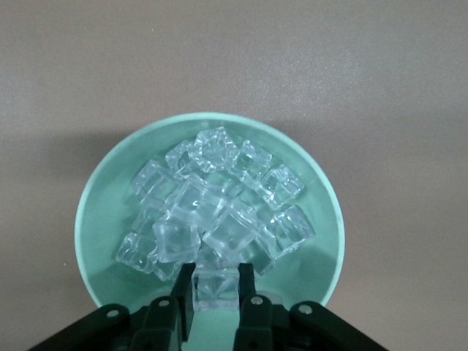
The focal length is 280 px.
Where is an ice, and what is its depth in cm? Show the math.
Location: (280, 186)
Endpoints: (267, 174), (290, 199)
Size in the image = sqrt((290 - 267)^2 + (199 - 174)^2) = 34 px
Actual size: about 1.9 cm
Distance = focal length * actual size / size in the image = 280 * 1.9 / 34 = 15.6 cm
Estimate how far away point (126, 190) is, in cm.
15.7
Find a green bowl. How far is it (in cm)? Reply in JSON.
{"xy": [306, 274], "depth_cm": 15.1}
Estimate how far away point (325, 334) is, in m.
0.094
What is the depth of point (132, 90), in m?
0.176
